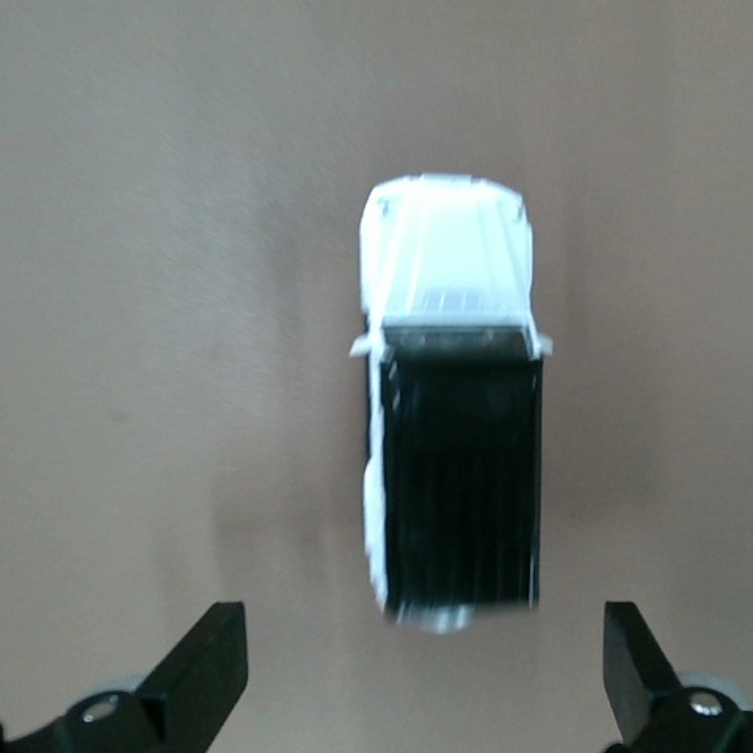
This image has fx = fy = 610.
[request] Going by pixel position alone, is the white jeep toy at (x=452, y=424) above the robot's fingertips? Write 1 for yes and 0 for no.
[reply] 1
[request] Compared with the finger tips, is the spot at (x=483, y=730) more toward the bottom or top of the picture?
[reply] bottom
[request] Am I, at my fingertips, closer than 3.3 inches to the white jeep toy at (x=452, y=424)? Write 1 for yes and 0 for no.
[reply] 1
